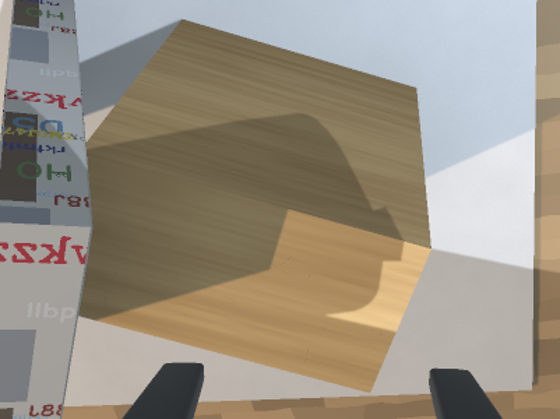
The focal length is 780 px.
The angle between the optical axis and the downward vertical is 32 degrees.
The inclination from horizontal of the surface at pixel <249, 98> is 90 degrees.
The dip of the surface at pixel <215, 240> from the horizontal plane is 0 degrees.
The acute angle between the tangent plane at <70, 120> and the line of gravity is 0 degrees.
